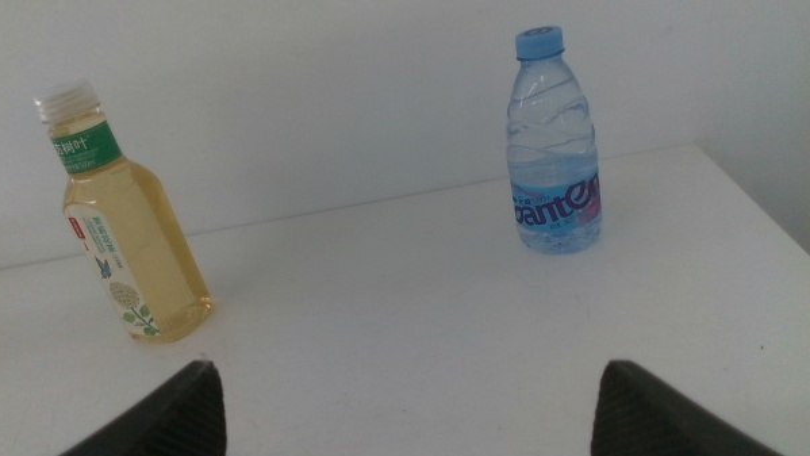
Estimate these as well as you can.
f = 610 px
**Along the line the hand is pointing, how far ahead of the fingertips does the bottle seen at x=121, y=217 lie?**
0.318 m ahead.

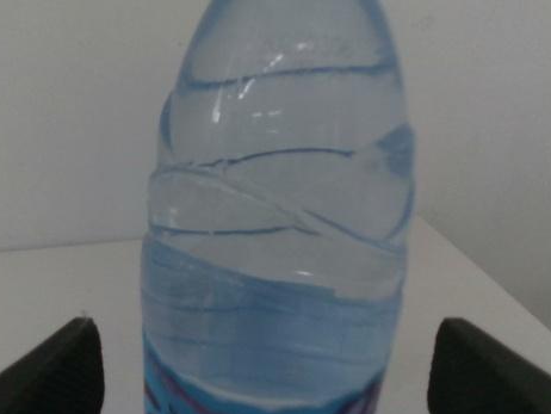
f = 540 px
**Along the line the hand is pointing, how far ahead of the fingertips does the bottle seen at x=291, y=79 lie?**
0.169 m ahead.

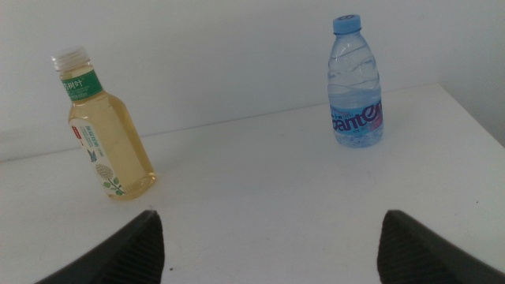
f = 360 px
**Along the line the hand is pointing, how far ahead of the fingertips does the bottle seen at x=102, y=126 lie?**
0.318 m ahead.

